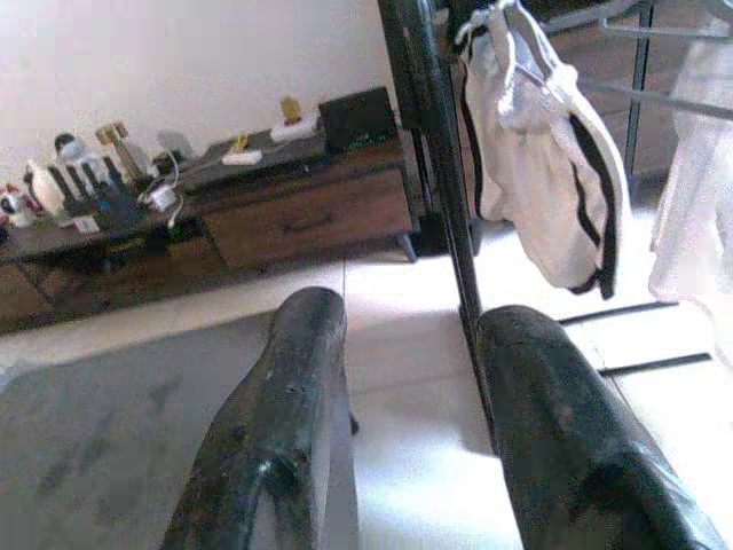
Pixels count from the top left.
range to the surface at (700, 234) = 0.68 metres.
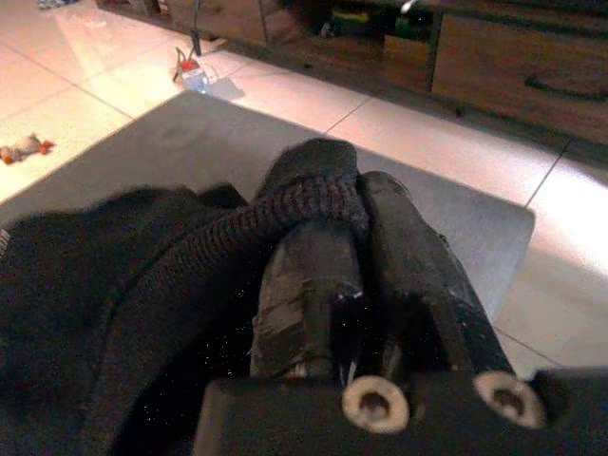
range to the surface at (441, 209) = 0.39 metres.
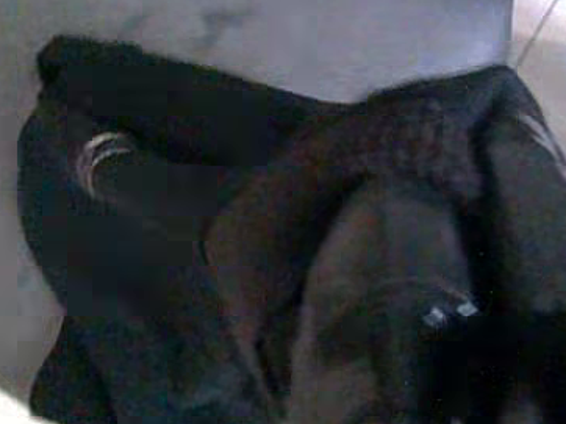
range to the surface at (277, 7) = 0.57 metres.
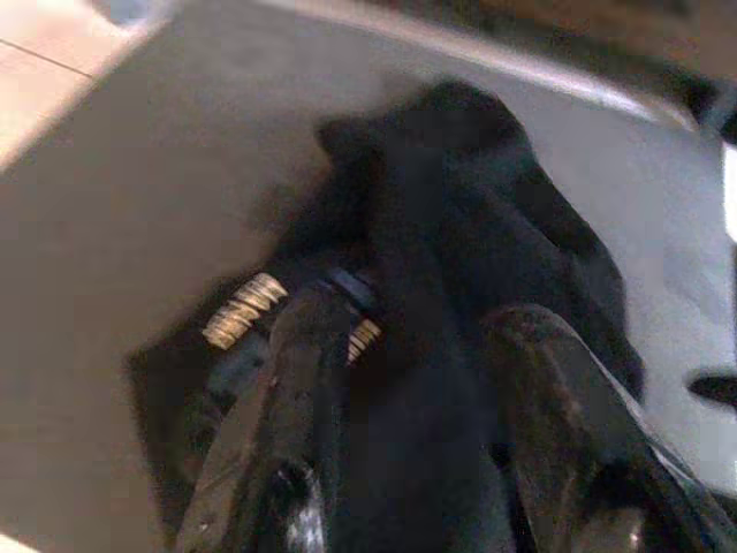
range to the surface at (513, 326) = 0.09 metres.
